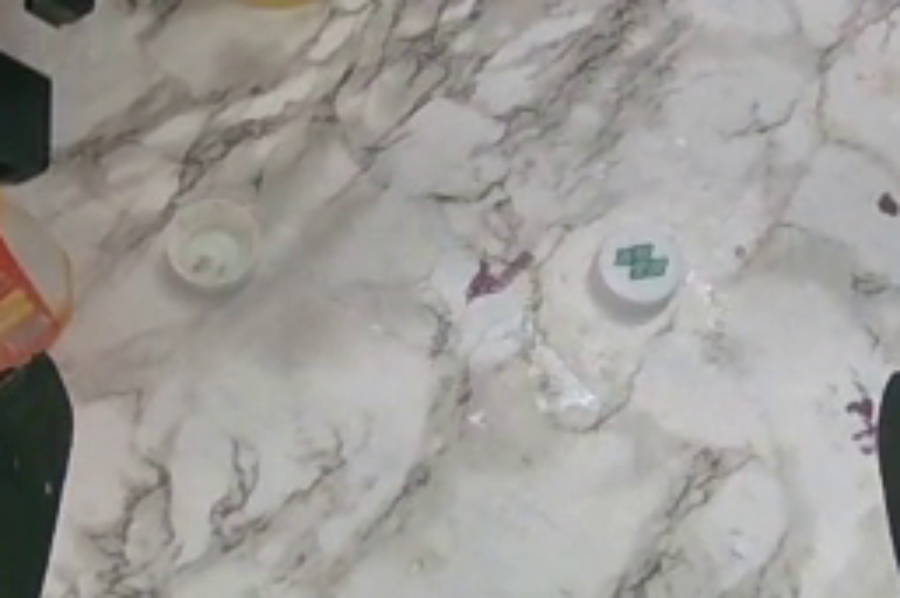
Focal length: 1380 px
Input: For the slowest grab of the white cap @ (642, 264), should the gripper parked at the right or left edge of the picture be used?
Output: left
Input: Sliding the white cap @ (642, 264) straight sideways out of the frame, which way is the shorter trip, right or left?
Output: right
